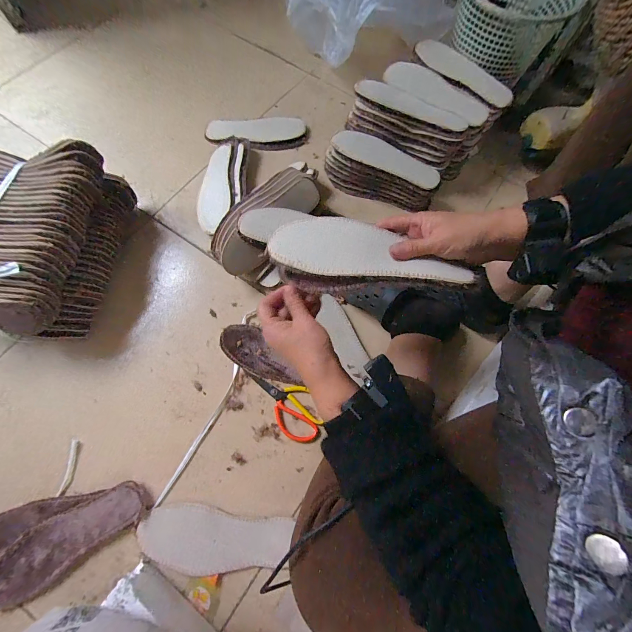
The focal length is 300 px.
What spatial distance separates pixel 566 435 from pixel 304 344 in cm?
24.0

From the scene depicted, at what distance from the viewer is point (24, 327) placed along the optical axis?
472mm

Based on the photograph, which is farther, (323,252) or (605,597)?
(323,252)

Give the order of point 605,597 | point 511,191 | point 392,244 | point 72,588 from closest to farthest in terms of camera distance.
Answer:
point 605,597
point 392,244
point 72,588
point 511,191

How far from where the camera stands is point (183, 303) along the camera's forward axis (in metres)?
0.609

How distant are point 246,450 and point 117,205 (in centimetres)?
53.2

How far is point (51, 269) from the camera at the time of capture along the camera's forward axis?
1.561 feet

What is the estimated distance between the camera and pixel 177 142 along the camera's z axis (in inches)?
29.98

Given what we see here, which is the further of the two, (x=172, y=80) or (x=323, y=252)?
(x=172, y=80)

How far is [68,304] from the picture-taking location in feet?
1.664

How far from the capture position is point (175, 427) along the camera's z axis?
1.735ft

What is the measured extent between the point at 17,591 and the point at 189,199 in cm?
73.3

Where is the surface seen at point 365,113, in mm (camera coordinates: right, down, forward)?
(107, -435, 636)

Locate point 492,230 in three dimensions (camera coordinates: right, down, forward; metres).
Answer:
(0.188, -0.091, 0.316)

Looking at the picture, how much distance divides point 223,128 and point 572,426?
86.9cm

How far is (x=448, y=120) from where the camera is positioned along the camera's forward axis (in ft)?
2.000

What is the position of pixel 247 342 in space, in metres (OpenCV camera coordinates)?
(-0.131, 0.051, 0.566)

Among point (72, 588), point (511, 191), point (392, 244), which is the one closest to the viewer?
point (392, 244)

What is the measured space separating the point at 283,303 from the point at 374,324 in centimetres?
27.7

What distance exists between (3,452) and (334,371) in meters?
0.625

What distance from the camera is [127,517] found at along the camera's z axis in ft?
1.557

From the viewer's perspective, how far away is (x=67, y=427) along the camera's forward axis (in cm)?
53.3
